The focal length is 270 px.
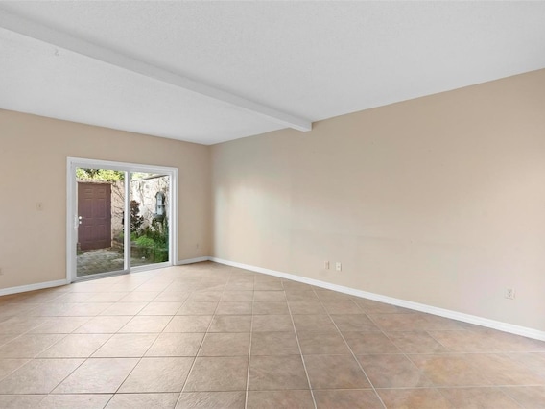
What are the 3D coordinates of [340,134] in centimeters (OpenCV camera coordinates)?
(107, -110, 420)

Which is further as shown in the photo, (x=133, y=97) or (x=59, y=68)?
(x=133, y=97)

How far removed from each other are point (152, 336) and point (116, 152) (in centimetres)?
365

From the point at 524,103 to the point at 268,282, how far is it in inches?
159

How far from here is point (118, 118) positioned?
4317mm

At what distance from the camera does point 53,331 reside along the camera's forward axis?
2.82 metres

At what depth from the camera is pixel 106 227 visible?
196 inches

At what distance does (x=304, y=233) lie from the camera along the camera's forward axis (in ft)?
15.2

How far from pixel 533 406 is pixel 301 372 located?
1.58 metres

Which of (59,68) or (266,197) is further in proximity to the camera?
(266,197)

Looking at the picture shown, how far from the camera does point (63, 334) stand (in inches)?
109

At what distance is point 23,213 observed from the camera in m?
4.08

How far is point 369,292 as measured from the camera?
387 cm

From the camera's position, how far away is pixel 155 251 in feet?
18.9

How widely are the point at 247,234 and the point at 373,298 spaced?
273cm

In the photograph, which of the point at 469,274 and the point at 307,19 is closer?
the point at 307,19

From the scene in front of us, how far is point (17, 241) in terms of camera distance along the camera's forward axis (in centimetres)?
402

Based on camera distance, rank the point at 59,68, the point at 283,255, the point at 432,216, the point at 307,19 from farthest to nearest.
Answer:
the point at 283,255 → the point at 432,216 → the point at 59,68 → the point at 307,19

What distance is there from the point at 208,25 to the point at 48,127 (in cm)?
381

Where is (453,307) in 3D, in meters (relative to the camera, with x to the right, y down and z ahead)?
(2.16, 1.23, 3.19)

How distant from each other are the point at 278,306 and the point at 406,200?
7.26 feet

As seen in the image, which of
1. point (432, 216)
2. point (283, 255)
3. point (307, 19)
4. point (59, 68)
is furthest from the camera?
point (283, 255)

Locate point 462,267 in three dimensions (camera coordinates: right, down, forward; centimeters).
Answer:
(224, 74, 313)
